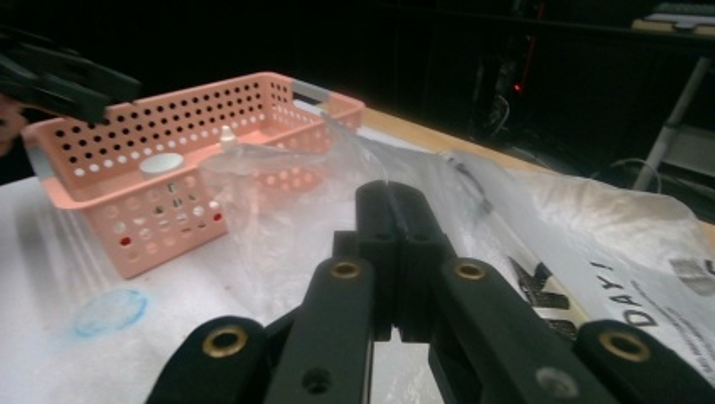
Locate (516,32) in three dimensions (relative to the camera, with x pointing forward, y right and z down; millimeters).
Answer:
(1004, 441, -466)

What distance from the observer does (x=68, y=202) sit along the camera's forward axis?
9.91 inches

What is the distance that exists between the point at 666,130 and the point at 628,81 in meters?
0.27

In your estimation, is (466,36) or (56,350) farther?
(466,36)

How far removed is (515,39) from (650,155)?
0.87 meters

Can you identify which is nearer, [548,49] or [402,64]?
[402,64]

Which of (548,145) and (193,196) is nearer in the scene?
(193,196)

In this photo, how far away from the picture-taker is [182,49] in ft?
3.31

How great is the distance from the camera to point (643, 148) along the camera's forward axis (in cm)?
144.9

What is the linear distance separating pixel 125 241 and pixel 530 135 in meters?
2.05

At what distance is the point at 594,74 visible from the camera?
1.60 m

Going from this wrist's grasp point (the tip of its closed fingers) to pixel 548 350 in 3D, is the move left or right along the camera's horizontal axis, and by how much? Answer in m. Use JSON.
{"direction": "right", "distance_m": 0.018}

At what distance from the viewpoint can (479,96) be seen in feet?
6.03

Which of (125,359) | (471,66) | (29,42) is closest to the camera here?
(125,359)

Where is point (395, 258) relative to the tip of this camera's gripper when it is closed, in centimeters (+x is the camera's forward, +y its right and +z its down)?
(-3.3, 0.0, 0.6)

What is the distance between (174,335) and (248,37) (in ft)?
3.55

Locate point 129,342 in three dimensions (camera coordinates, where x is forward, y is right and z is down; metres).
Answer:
(0.253, -0.159, 0.098)

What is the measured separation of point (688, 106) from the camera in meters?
1.27

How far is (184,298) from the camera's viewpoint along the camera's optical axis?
0.28 metres

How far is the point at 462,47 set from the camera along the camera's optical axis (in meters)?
1.56

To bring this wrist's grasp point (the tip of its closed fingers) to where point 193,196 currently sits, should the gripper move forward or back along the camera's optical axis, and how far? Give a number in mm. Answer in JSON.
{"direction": "forward", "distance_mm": 199}

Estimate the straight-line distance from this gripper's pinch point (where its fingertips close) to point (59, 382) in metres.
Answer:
0.25

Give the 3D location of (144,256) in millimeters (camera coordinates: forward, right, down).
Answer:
(303, -177, 46)

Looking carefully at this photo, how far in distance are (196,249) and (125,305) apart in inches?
2.81

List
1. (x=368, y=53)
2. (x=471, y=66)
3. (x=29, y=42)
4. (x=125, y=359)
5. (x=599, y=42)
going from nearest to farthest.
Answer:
(x=125, y=359)
(x=29, y=42)
(x=599, y=42)
(x=368, y=53)
(x=471, y=66)

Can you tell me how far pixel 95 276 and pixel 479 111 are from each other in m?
1.87

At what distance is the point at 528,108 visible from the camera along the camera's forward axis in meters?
1.97
